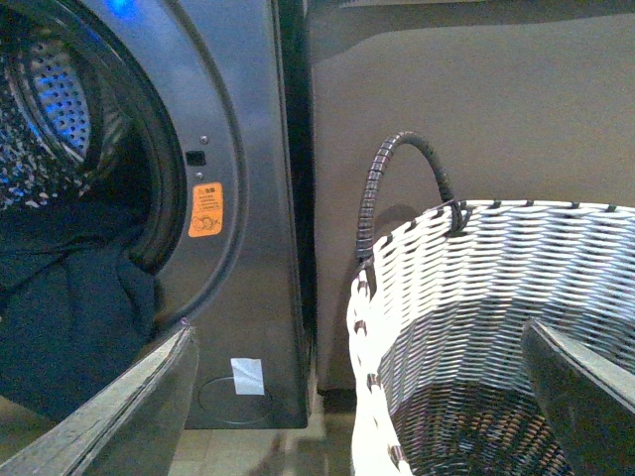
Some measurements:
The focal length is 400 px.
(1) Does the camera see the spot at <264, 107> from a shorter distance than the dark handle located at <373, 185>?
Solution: Nope
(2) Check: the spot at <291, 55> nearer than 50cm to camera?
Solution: Yep
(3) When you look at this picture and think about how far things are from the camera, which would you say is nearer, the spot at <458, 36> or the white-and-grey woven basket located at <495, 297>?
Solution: The closer one is the spot at <458, 36>.
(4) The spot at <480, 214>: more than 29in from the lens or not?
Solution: Nope
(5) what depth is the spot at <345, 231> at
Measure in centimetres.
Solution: Roughly 45.2cm from the viewpoint.
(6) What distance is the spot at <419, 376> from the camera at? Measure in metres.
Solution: Depth: 0.471m.
